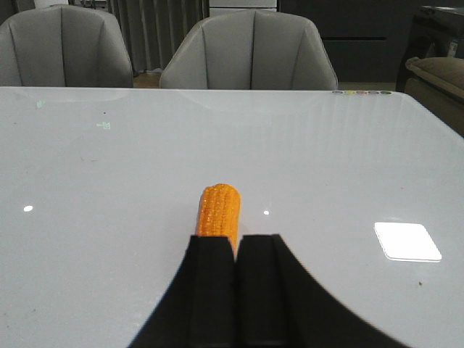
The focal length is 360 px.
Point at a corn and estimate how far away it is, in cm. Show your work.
Location: (220, 202)
Edge pixels: (197, 214), (238, 219)
Size in the image = sqrt((238 - 197)**2 + (219 - 214)**2) = 41 px
Real size ~ 4.2 cm
Depth = focal length * real size / size in the image = 360 * 4.2 / 41 = 36.9 cm
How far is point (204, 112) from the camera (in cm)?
74.5
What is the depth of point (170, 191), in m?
0.47
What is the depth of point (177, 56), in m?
0.99
